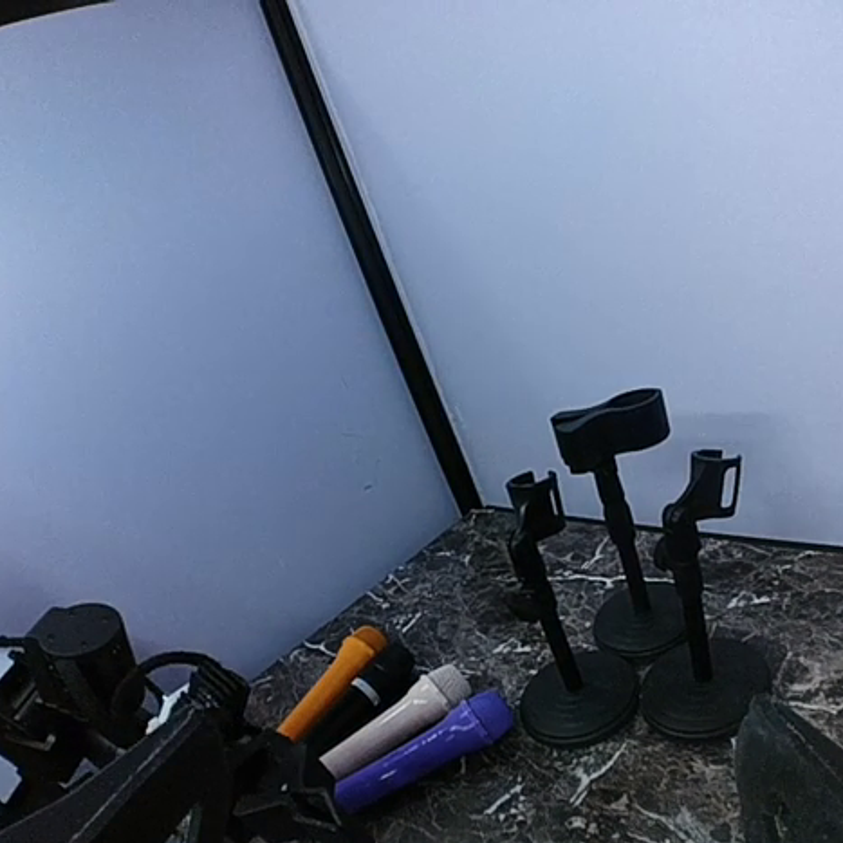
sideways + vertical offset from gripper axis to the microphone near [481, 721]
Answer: Move 2 mm left and 347 mm down.
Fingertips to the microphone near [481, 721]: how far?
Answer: 443 mm away.
